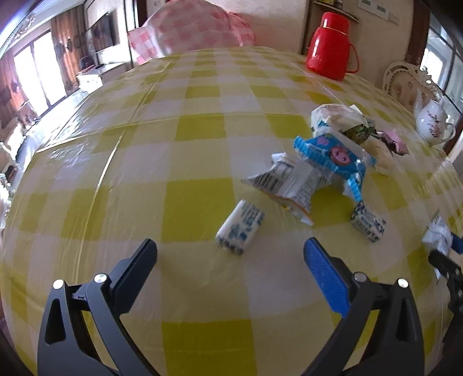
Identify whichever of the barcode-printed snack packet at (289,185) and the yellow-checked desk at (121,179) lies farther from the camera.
Probably the yellow-checked desk.
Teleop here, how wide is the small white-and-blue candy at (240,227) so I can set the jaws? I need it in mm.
Just about 21 mm.
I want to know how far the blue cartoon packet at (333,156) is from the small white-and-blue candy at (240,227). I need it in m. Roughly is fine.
roughly 0.10 m
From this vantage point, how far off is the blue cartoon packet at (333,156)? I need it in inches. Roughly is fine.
Somewhere near 5 in.
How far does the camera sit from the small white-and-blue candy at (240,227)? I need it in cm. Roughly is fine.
Looks like 11 cm.
